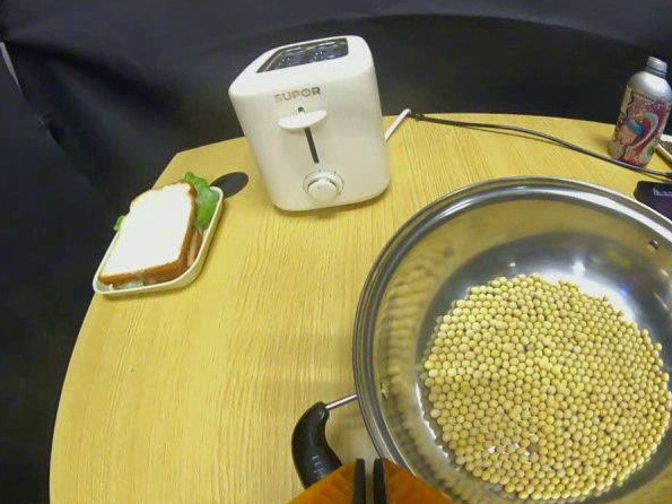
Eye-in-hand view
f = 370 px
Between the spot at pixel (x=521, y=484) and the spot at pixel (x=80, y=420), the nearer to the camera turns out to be the spot at pixel (x=521, y=484).
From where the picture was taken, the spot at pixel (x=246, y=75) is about 278 millimeters away.
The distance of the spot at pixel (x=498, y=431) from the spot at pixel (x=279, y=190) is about 282 millimeters.
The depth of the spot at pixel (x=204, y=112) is 511 millimeters.
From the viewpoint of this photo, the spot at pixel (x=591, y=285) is 223 millimeters away.
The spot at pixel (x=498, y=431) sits 172 millimeters from the camera.
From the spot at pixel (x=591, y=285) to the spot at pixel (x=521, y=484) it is 173 millimeters.
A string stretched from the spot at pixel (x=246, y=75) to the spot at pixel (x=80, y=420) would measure 375 millimeters.
